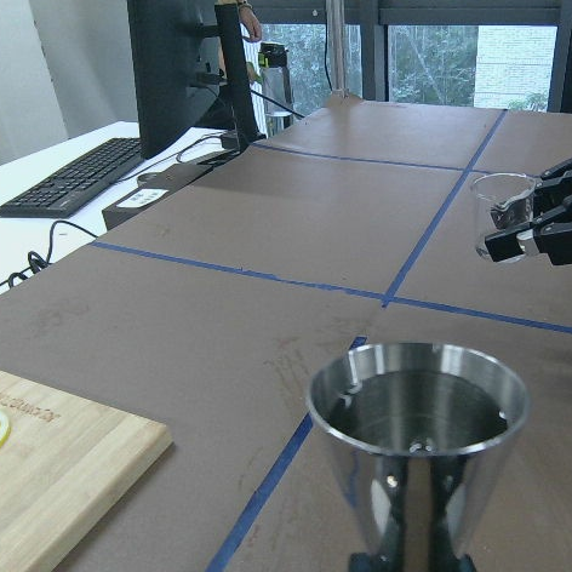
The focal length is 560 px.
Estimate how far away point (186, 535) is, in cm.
35.1
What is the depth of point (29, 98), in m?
2.08
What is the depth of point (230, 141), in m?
1.23
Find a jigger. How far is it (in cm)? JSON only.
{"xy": [419, 421], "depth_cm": 20.1}
